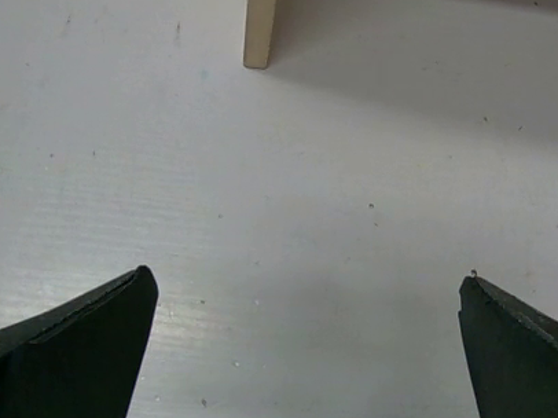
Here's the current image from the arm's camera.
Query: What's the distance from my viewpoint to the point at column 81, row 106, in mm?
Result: About 319 millimetres.
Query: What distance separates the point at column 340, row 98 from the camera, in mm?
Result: I'd say 340 millimetres.
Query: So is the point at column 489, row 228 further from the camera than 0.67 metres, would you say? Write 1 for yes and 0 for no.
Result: 0
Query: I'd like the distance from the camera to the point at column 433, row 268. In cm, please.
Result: 30.7 centimetres.
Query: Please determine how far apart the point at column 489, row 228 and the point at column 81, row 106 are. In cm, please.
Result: Somewhere around 25.1 centimetres.
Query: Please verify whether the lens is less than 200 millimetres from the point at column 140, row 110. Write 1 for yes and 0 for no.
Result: 0
